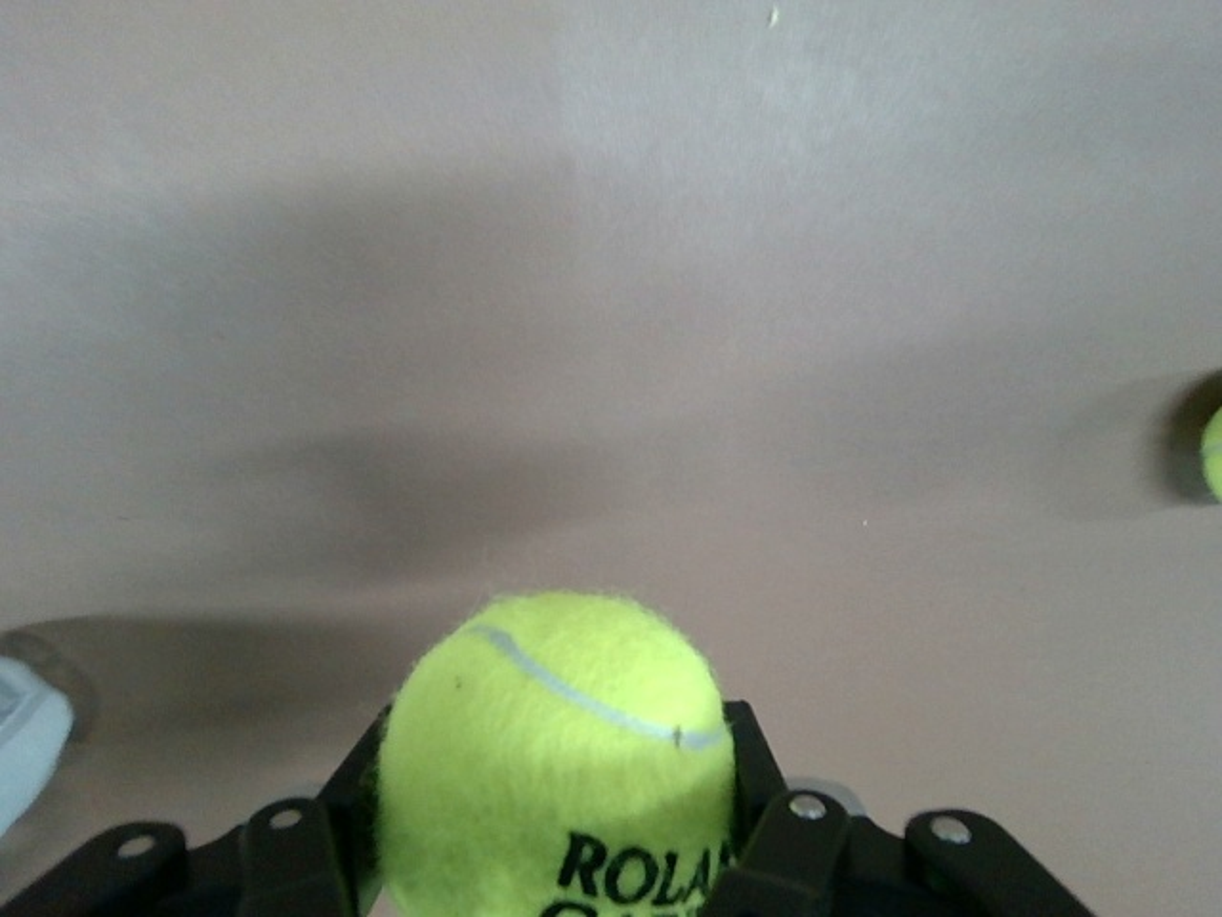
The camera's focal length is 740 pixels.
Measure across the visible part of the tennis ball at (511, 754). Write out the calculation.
Actual span ≈ 5.7 cm
Edge pixels: (380, 754), (732, 754)
Span in the image = 732 - 380 = 352 px
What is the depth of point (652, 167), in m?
0.27
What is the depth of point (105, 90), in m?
0.25
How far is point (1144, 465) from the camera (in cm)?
33.4
